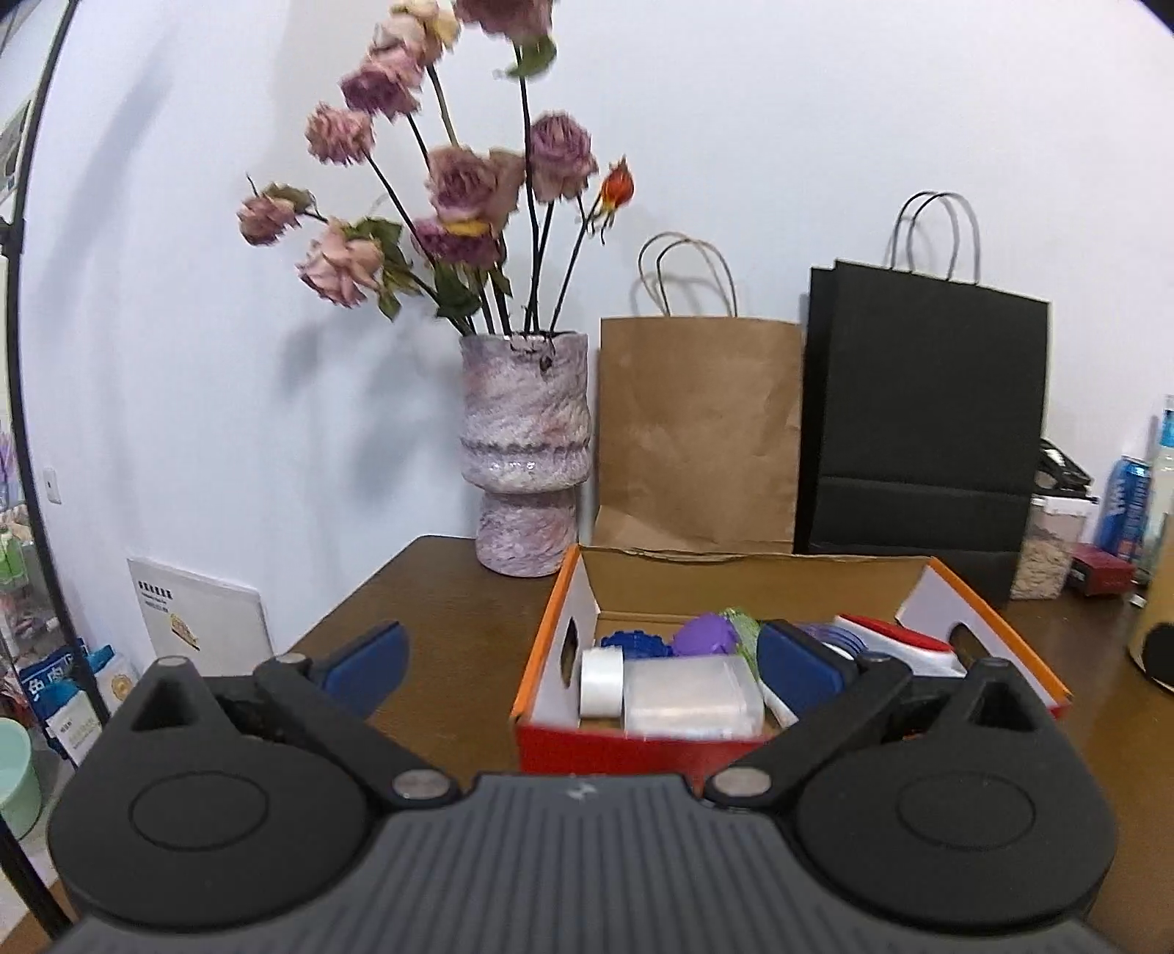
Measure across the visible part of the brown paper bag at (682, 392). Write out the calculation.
Physical size ≈ 20.3 cm
Edges: (599, 389), (800, 397)
Size in the image = sqrt((800 - 599)^2 + (397 - 389)^2) = 201 px
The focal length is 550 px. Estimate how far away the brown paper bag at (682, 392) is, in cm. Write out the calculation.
Distance from the camera = focal length * physical size / size in the image = 550 * 20.3 / 201 = 55.5 cm
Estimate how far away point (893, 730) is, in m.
0.081
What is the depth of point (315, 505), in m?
0.706
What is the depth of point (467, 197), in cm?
35.6
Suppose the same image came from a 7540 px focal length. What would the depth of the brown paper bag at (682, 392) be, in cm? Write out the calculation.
Distance from the camera = focal length * physical size / size in the image = 7540 * 20.3 / 201 = 761.5 cm
